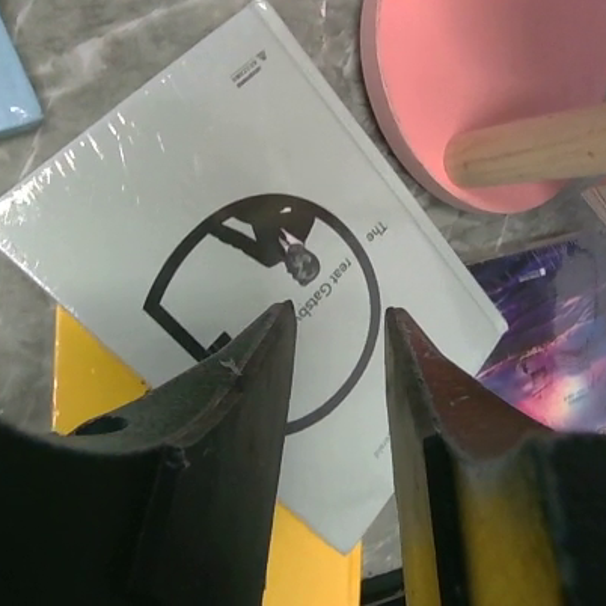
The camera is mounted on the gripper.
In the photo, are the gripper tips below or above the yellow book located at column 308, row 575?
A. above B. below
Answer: A
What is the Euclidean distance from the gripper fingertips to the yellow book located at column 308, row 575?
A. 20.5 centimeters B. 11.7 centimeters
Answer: A
